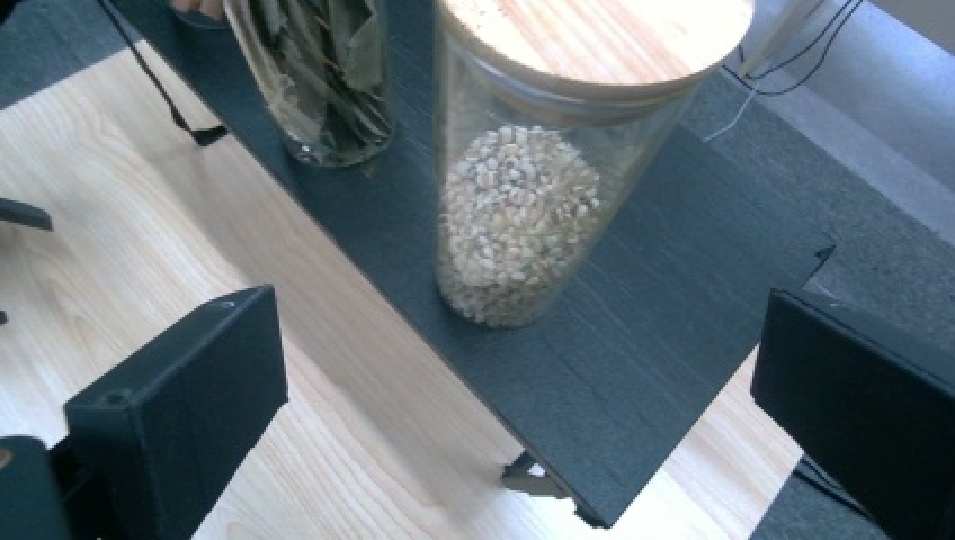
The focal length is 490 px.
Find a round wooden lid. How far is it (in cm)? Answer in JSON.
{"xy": [595, 50], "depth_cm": 10.1}
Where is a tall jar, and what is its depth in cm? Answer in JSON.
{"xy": [570, 75], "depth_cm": 9.8}
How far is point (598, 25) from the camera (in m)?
0.10
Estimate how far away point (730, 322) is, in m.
0.25
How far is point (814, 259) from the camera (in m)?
0.27
